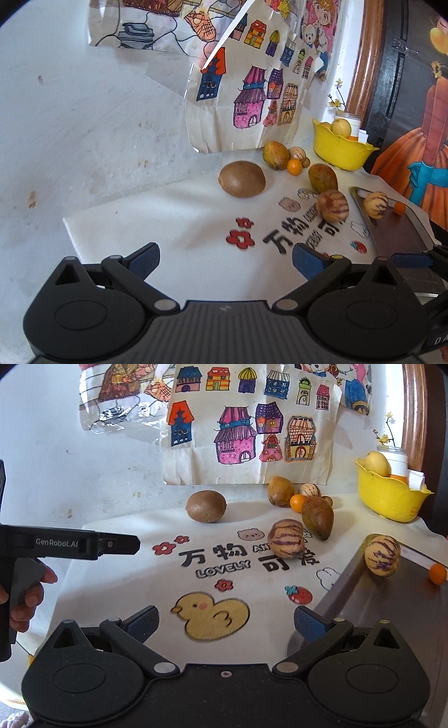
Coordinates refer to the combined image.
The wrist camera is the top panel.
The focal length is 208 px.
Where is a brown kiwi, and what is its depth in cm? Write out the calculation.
Position in the image: (242, 179)
Endpoints: (218, 179), (265, 179)
Size in pixels = 265 − 218 = 47 px
True size ≈ 6.7 cm
Distance from the camera = focal length × true size / size in pixels = 208 × 6.7 / 47 = 29.7 cm
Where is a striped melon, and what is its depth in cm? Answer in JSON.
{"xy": [333, 206], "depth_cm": 26.5}
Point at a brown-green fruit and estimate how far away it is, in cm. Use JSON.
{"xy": [275, 154], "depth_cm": 39.2}
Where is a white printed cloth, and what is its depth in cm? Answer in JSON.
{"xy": [174, 224], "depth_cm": 21.9}
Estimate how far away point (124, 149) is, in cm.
21.4
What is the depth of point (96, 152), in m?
0.190
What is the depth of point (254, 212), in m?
0.274
